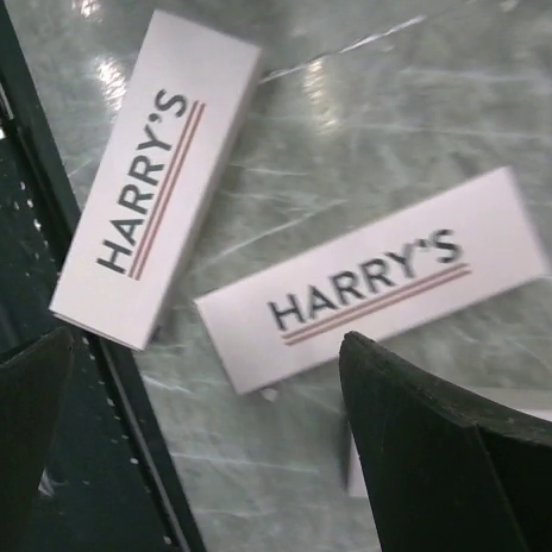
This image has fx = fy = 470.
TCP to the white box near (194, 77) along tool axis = 14 cm
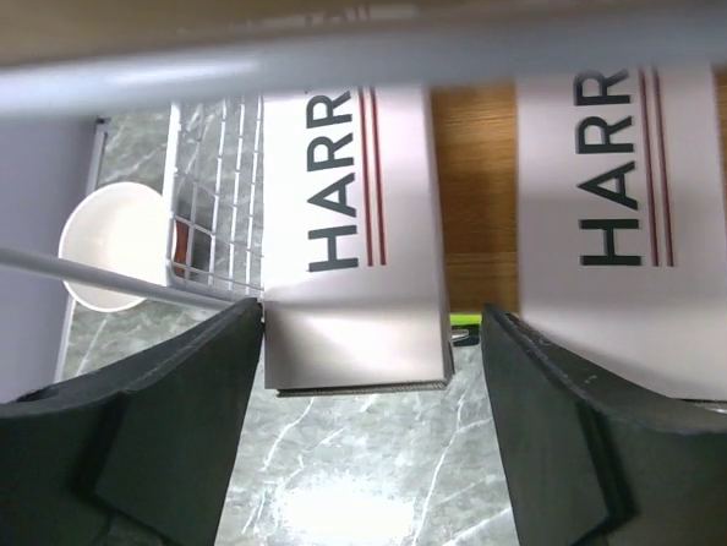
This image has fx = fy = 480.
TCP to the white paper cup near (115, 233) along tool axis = 22 cm
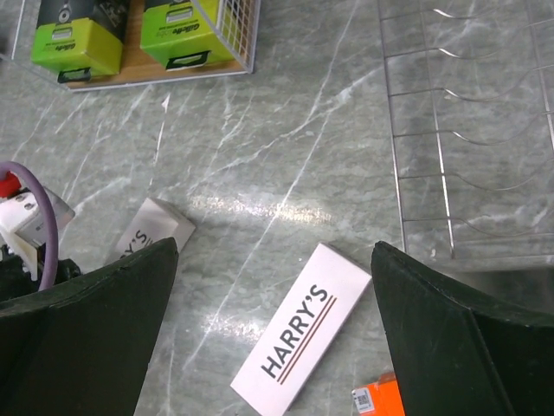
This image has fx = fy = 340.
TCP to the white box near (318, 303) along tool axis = 5 cm
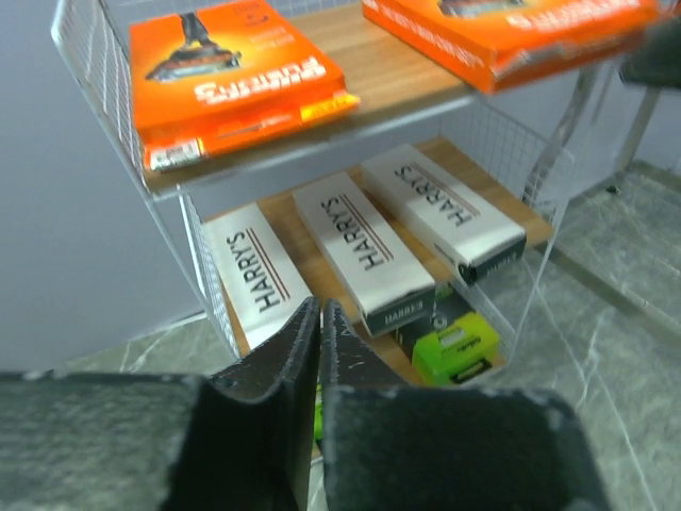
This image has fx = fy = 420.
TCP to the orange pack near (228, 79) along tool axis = 12 cm
